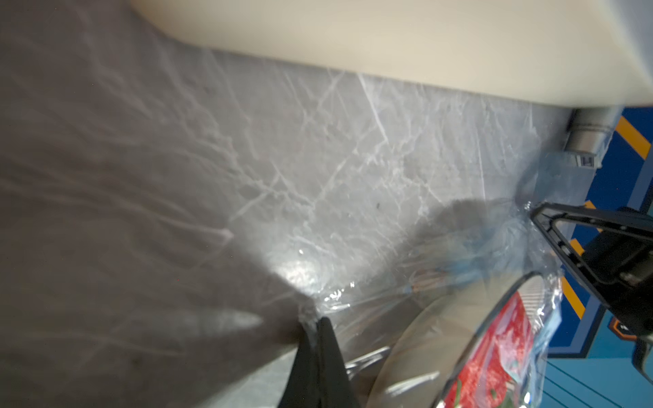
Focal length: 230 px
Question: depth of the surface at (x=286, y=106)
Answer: 3 in

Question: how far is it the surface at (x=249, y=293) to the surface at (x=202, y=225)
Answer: 1 in

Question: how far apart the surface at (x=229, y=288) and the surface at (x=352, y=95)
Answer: 3 in

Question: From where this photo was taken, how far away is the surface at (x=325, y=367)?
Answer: 3 in

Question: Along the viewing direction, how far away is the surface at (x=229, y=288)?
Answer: 3 in

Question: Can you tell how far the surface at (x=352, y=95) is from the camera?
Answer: 3 in

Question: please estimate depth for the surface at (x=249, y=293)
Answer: 3 in

